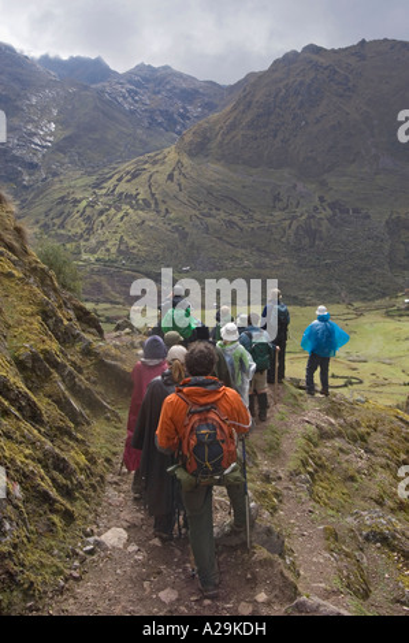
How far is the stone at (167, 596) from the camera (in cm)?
598.0
